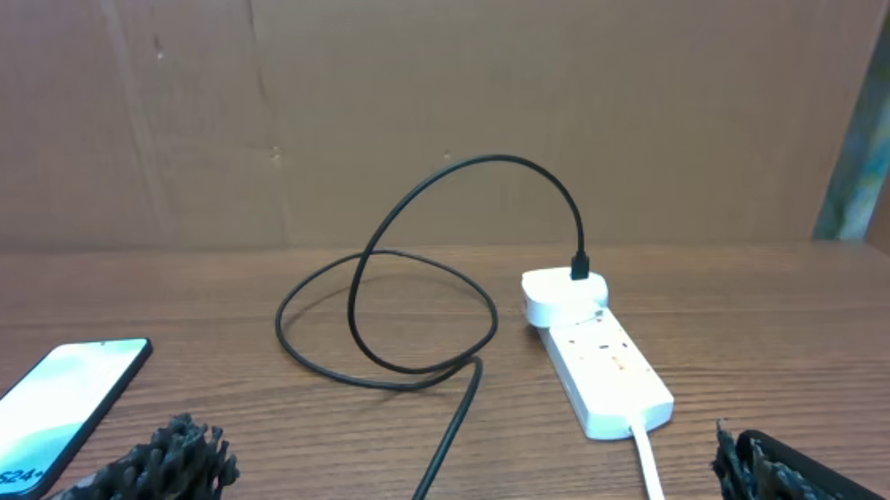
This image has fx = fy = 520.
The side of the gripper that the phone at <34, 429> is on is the left.
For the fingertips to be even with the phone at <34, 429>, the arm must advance 7.4 inches.
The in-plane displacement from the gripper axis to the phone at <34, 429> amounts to 11.6 inches left and 6.5 inches down.
